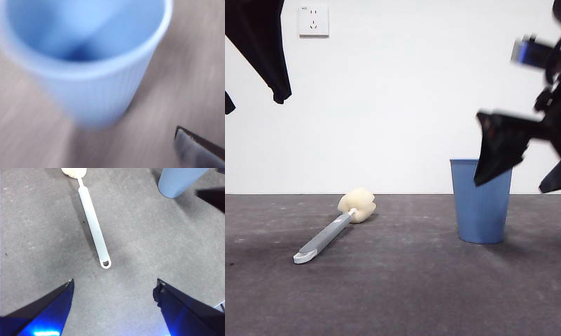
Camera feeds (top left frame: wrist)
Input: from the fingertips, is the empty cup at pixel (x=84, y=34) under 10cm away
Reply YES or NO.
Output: YES
